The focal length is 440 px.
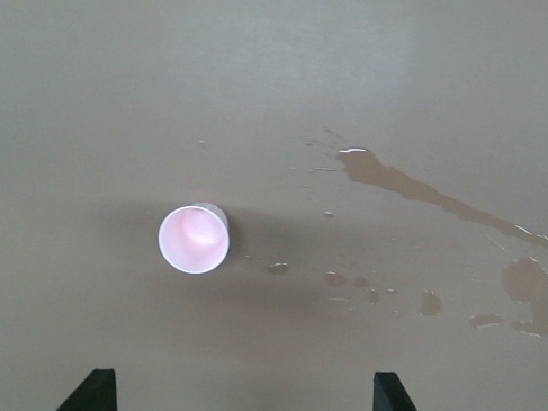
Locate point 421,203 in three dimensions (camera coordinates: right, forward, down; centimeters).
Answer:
(18.7, 55.2, -0.3)

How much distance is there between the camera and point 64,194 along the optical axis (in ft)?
1.808

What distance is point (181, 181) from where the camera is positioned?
21.60 inches

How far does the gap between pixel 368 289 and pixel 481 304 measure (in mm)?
154

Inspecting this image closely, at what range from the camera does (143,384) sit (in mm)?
600

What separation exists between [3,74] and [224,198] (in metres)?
0.303

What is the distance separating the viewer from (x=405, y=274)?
570 millimetres

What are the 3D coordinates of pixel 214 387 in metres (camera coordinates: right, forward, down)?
(-0.083, 0.601, 0.255)

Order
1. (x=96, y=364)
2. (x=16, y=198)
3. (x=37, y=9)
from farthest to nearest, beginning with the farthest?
(x=96, y=364) → (x=16, y=198) → (x=37, y=9)

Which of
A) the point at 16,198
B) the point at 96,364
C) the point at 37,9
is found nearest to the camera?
the point at 37,9

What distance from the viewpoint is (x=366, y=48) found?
1.701 ft

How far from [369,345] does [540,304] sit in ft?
0.771

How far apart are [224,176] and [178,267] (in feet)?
0.426

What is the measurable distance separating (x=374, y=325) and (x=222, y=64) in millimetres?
389

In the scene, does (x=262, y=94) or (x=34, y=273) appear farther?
(x=34, y=273)

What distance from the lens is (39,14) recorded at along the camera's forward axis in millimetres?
512

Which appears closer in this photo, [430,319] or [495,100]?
[495,100]

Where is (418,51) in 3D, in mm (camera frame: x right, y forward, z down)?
(171, 519, -182)

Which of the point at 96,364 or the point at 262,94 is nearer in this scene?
the point at 262,94

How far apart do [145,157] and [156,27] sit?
0.153 meters

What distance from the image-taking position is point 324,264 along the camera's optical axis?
1.863 feet

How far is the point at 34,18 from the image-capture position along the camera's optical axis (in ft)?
1.683

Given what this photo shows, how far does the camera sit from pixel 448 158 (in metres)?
0.542
